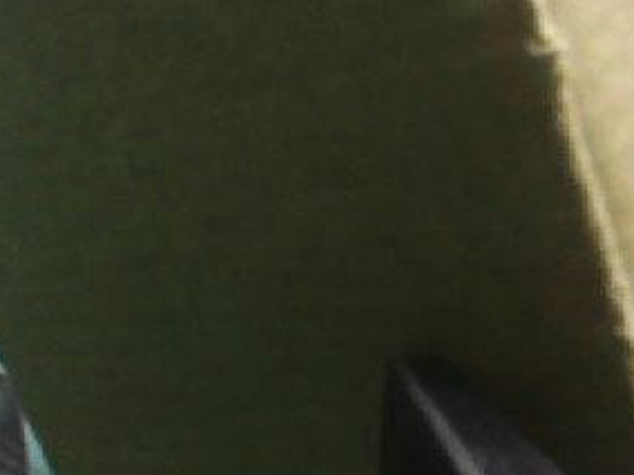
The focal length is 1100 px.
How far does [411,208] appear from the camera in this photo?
0.11 m

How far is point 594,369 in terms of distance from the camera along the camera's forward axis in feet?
0.37

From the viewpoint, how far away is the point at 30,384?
0.16 meters

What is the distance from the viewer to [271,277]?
12.6 cm

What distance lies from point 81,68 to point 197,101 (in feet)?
0.05

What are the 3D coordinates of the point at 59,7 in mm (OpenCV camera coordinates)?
(-29, -26, 122)

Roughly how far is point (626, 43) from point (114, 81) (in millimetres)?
54

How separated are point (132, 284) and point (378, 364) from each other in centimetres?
3.3

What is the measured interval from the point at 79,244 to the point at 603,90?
0.07 m

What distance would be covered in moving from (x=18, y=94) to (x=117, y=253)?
0.076ft

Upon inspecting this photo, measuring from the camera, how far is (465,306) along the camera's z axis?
11.6 centimetres

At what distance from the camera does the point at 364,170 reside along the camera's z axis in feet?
0.37

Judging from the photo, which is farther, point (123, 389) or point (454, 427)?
point (123, 389)

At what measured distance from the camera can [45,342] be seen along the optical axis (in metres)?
0.15

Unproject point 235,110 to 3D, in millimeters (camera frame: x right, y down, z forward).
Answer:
(-9, -14, 118)

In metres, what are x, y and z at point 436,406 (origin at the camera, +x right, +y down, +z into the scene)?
(0.011, 0.016, 0.106)

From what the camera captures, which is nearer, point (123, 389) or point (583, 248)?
point (583, 248)

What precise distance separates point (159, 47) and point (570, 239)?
47mm

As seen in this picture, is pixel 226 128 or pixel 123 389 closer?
pixel 226 128

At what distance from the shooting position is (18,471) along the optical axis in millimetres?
110

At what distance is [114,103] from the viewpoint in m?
0.12
